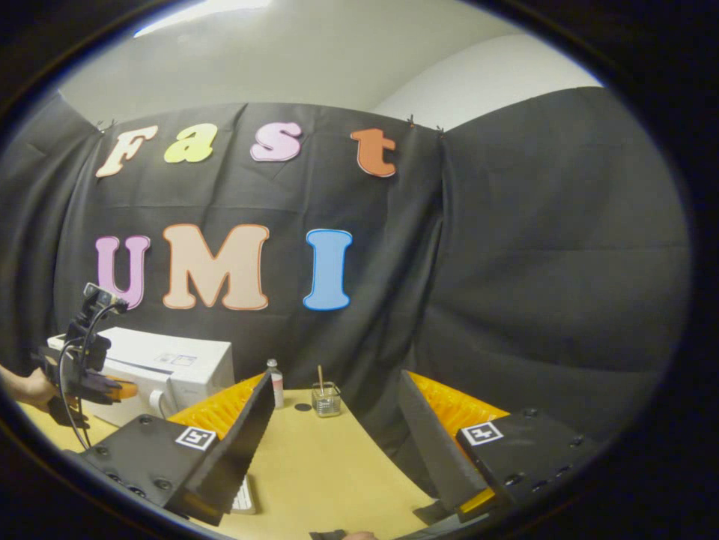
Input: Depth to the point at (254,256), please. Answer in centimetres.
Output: 78.0
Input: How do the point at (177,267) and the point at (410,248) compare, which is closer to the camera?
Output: point at (177,267)
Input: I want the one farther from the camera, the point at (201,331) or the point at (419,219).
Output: point at (419,219)
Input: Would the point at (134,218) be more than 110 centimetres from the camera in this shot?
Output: no
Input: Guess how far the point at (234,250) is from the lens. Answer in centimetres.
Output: 75.7
